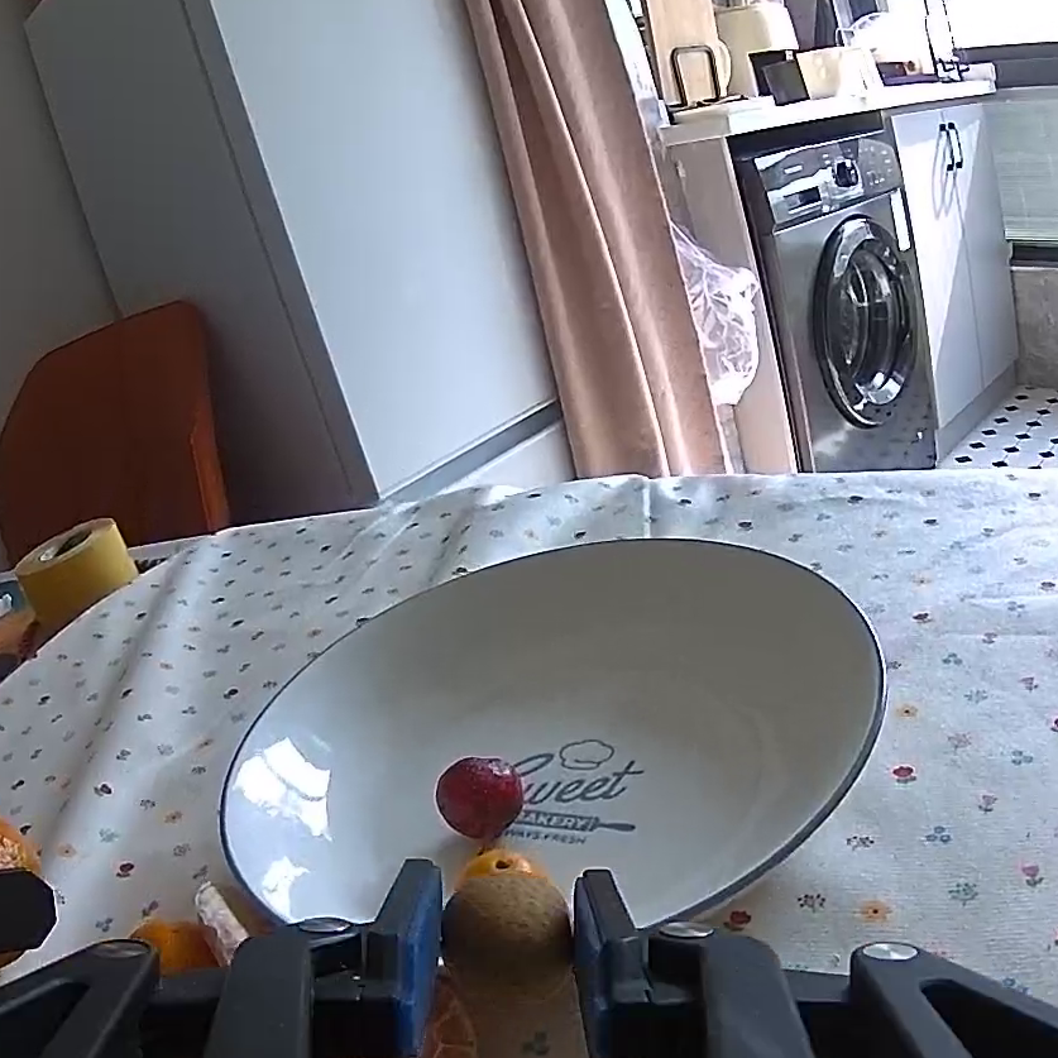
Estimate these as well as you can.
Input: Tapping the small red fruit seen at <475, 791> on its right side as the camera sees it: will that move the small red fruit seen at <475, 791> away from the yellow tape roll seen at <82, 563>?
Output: no
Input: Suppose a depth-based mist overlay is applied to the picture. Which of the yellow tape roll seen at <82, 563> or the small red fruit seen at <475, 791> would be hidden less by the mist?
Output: the small red fruit
